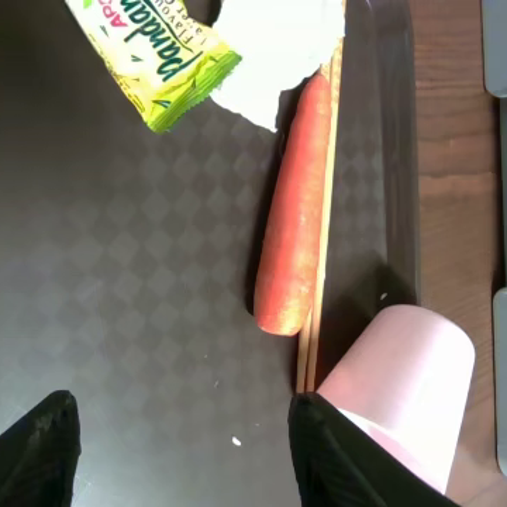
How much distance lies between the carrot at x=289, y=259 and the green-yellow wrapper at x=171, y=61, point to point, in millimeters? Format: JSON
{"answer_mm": 110}
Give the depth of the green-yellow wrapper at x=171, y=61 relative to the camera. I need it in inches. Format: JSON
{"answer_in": 8.2}
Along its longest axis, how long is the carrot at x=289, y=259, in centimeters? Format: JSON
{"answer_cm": 13.8}
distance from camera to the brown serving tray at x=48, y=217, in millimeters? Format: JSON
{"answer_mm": 191}
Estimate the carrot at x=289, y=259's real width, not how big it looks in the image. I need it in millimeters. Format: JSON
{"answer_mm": 25}
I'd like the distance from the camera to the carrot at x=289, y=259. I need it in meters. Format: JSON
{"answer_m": 0.229}
